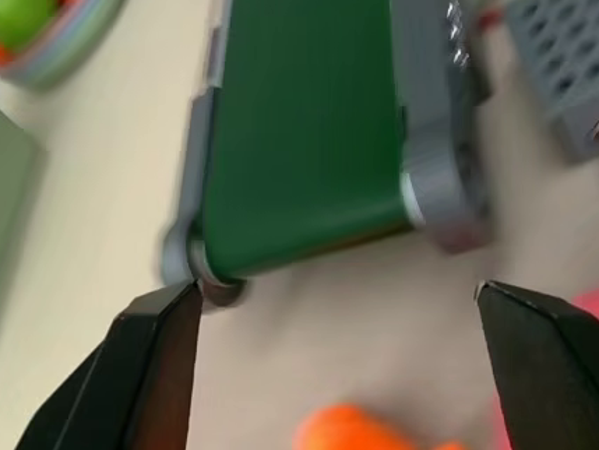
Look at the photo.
how far pixel 433,206 from pixel 52,3
[a] 95.3 centimetres
[b] 45.6 centimetres
[c] 31.6 centimetres
[d] 65.9 centimetres
b
how far away is pixel 187,250 from the camera in this shot
[a] 5.9 centimetres
[b] 10.6 centimetres
[c] 19.1 centimetres
c
Given 5.2 centimetres, is pixel 561,411 nearer the camera than that?
[a] No
[b] Yes
a
Camera-wise, pixel 592,336 or pixel 52,3, which is closer?
[a] pixel 52,3
[b] pixel 592,336
b
Please report the distance between the lens and pixel 433,206.
[a] 28.6 centimetres
[b] 14.5 centimetres
b
